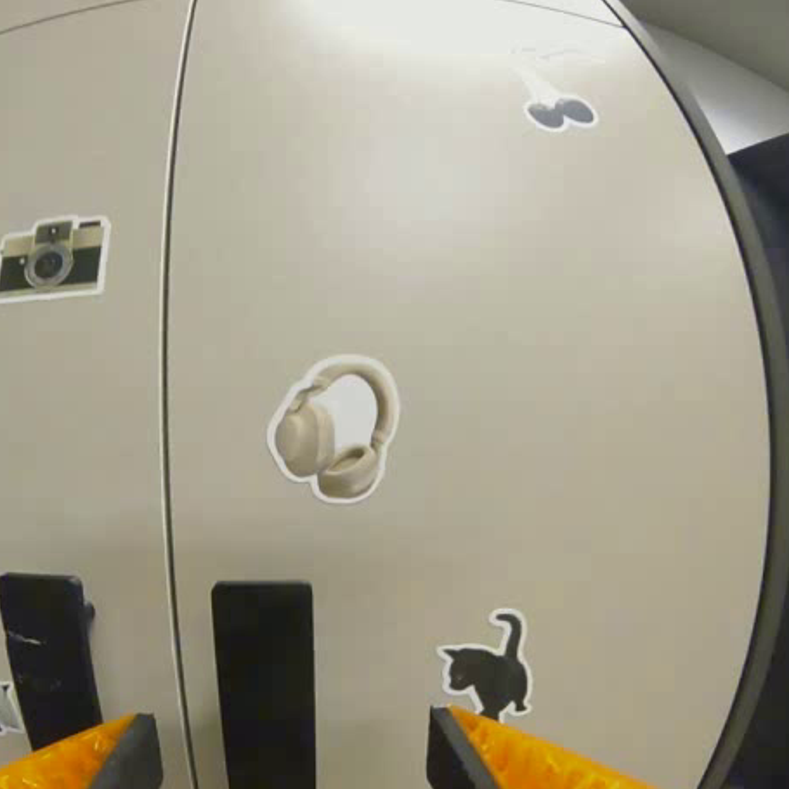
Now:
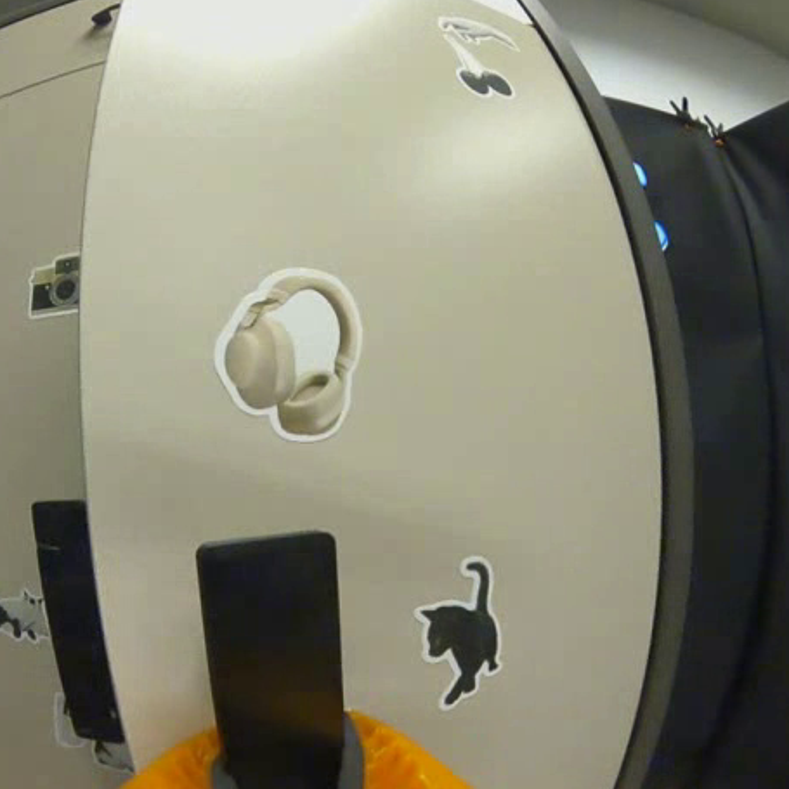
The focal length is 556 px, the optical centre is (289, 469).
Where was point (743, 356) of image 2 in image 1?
hidden
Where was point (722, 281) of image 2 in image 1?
hidden
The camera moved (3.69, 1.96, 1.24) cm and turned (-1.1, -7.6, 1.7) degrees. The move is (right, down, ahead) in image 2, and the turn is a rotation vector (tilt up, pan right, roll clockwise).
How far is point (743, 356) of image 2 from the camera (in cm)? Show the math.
Same point in image 1: hidden, so can't triangulate
Depth by eye ≈ 62.7 cm
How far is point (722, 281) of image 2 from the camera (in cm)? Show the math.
Same point in image 1: hidden, so can't triangulate
Depth by eye ≈ 61.5 cm
